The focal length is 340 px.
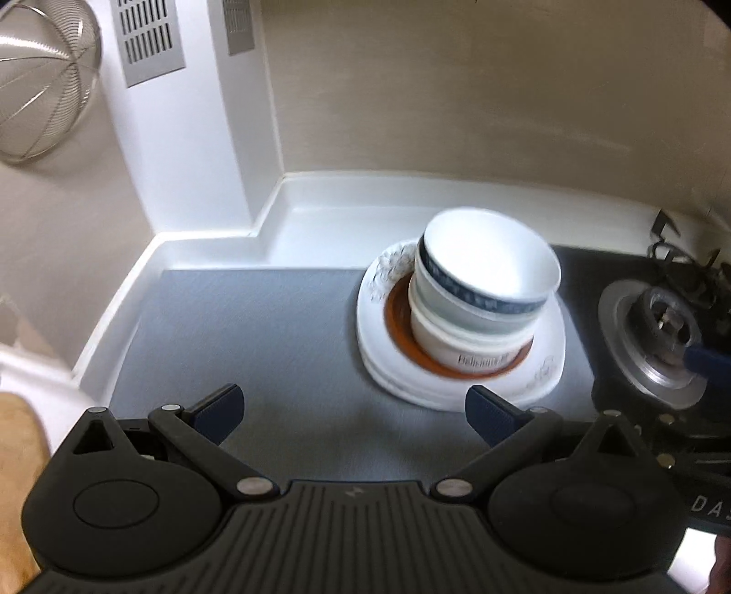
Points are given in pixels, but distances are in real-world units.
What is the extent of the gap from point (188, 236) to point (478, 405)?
1.339 ft

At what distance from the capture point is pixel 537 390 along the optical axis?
264 mm

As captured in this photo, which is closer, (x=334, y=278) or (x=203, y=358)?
(x=203, y=358)

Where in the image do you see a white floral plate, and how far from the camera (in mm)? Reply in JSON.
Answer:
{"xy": [379, 315], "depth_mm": 333}

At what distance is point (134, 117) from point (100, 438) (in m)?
0.368

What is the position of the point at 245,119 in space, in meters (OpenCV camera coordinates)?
(-0.134, -0.218, 0.335)

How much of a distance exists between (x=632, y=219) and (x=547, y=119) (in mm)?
276

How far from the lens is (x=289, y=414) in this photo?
0.954 ft

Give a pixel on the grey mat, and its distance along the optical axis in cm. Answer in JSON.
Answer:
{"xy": [246, 329], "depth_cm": 35.4}

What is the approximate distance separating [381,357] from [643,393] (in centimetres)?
31.0

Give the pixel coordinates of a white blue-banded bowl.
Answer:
(490, 278)

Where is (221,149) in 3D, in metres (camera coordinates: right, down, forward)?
(-0.151, -0.171, 0.318)

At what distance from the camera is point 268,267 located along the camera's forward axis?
427mm

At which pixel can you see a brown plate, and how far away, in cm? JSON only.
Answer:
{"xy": [401, 335], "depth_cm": 31.5}

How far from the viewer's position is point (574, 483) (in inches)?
2.09

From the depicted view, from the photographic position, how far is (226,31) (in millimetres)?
244

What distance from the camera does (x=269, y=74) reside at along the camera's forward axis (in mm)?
374

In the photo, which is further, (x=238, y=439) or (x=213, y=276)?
(x=213, y=276)

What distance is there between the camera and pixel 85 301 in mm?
276

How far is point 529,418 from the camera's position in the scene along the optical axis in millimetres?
93

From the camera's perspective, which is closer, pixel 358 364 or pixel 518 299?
pixel 518 299
